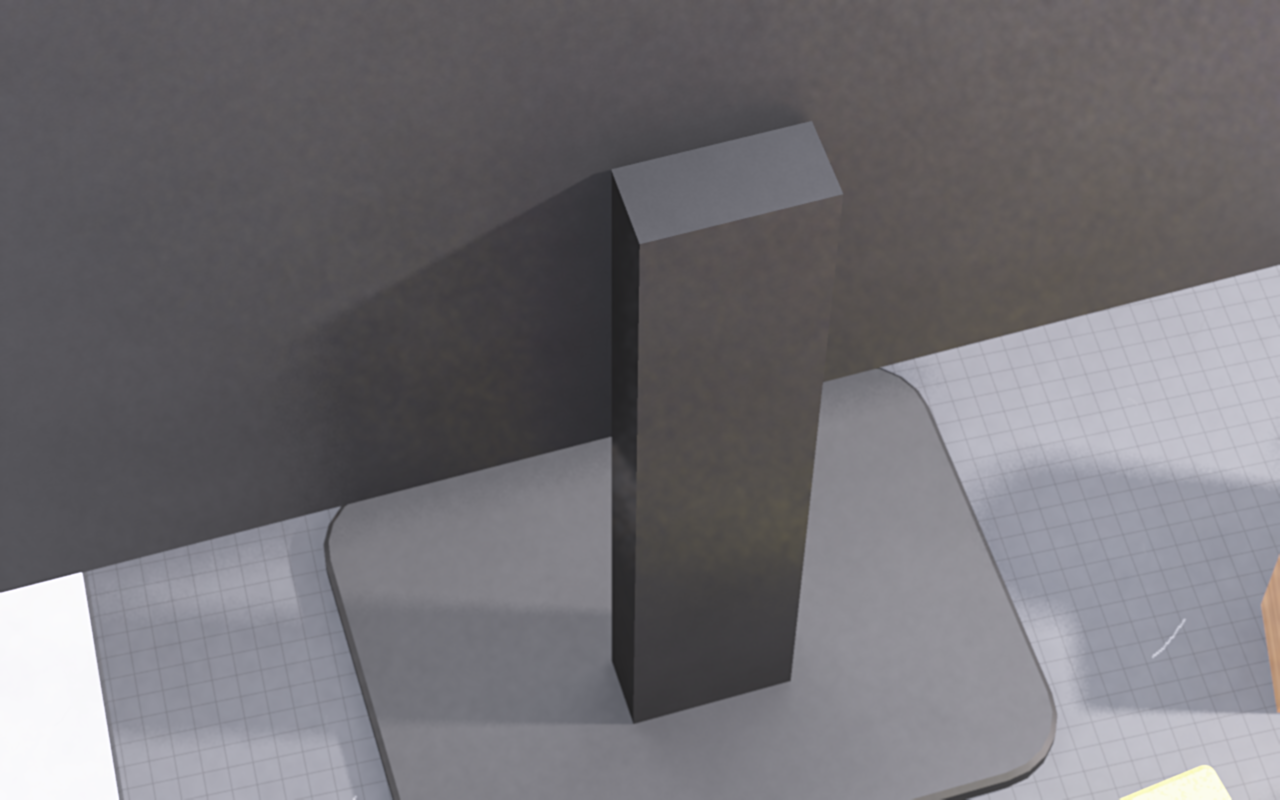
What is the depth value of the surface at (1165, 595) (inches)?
The camera is 40.6 inches from the surface at (1165, 595).
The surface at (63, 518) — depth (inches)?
It's about 33.0 inches away.
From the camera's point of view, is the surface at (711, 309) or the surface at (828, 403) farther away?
I think the surface at (828, 403).
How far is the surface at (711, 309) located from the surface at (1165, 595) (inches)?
About 11.7 inches, straight-line.
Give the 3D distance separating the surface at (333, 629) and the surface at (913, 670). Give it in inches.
Roughly 7.8 inches.
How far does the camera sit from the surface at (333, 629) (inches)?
About 40.2 inches from the camera.
